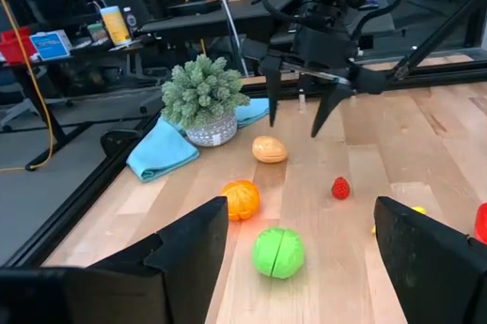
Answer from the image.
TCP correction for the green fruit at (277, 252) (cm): left: 0.9, then down: 12.4
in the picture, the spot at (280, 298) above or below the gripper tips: below
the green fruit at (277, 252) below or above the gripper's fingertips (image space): below
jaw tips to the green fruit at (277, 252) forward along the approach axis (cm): 14.0
